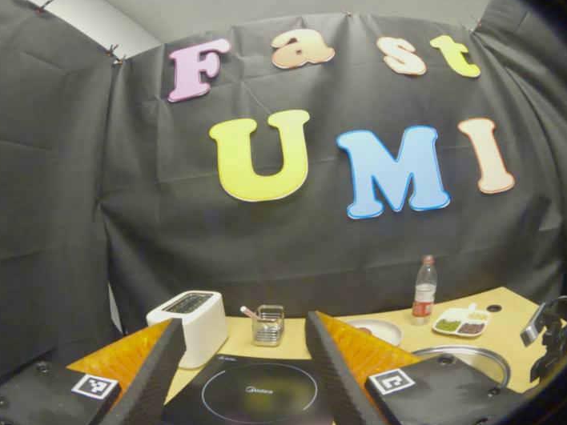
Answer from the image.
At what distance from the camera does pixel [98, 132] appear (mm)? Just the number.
865
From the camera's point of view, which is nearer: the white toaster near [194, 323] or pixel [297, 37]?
white toaster near [194, 323]
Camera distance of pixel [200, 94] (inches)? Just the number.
35.7
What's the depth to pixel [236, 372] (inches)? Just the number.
17.2
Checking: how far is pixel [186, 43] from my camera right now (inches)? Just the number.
37.9
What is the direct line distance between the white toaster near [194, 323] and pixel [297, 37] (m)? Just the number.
1.273
